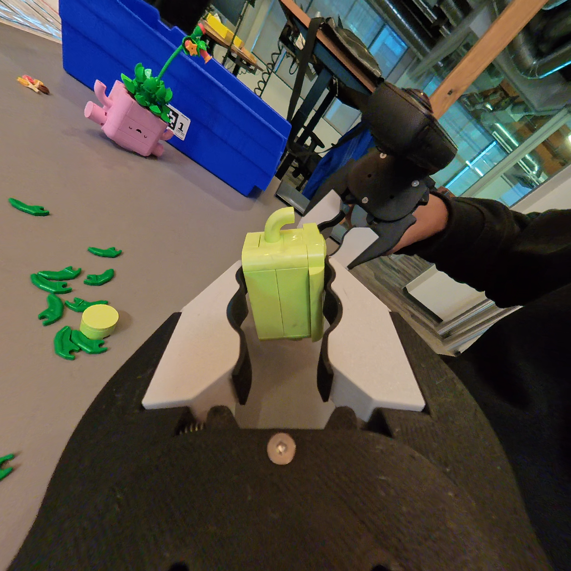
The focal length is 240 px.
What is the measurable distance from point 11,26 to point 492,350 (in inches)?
26.14

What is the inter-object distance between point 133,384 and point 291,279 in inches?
2.98

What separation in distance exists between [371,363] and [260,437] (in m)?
0.04

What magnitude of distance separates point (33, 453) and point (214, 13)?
4.79 meters

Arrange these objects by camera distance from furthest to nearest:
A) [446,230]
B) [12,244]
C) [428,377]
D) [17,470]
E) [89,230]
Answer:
1. [446,230]
2. [89,230]
3. [12,244]
4. [17,470]
5. [428,377]

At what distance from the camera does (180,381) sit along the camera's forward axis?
0.07 m

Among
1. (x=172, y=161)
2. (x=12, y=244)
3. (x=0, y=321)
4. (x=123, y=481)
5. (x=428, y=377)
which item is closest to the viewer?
(x=123, y=481)

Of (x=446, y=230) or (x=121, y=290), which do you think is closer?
(x=121, y=290)

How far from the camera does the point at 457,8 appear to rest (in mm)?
3372

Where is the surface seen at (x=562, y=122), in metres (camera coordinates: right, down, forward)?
(3.093, -1.816, 2.672)

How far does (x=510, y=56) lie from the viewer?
273.9 centimetres

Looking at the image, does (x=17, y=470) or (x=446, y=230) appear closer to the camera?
(x=17, y=470)

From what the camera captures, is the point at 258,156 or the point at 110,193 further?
the point at 258,156

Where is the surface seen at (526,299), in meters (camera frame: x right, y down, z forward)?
(0.310, 0.017, 0.309)

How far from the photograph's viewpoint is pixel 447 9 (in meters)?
3.47

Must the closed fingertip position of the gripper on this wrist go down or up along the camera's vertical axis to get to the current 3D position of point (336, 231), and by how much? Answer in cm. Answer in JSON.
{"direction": "up", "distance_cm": 10.4}

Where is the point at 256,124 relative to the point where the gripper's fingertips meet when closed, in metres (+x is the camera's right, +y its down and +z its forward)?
(-0.038, -0.194, 0.158)

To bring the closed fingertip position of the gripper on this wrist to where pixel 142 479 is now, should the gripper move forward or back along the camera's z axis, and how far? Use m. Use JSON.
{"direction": "back", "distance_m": 0.107}

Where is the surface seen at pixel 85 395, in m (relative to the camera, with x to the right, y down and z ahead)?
(-0.097, 0.054, 0.117)

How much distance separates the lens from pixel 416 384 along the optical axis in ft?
0.22

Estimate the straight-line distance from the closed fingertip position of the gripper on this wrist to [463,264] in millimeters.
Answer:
294

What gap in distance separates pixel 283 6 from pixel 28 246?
172.9 centimetres

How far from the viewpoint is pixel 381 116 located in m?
0.14

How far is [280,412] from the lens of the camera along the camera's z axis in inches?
6.82

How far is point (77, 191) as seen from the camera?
7.60 inches

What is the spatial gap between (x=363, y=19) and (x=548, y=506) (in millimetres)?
7372

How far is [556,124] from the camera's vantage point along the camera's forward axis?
2688 mm
